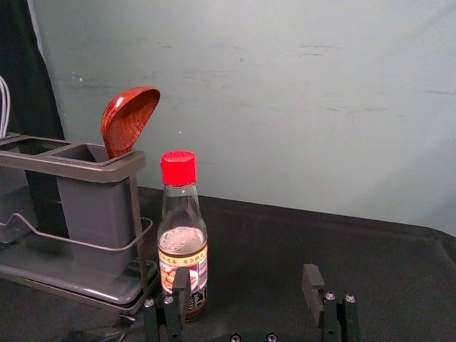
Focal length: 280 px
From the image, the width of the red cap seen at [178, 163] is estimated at 1 inch.
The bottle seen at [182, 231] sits 10 inches from the camera.
